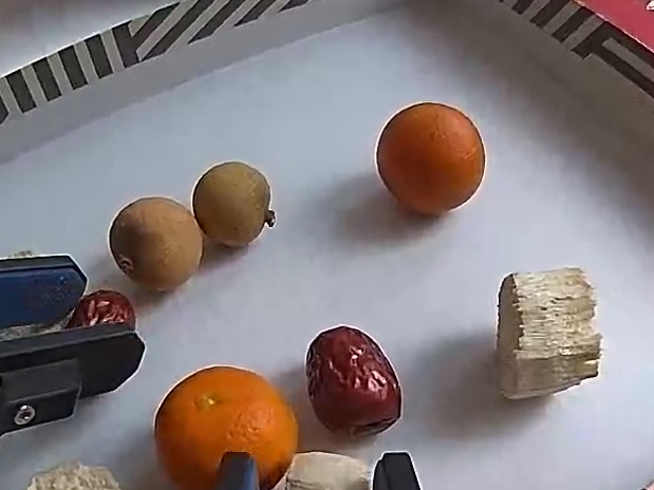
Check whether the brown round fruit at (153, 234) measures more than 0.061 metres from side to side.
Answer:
No
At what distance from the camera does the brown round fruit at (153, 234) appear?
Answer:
0.175 metres
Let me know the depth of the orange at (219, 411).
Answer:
0.139 metres
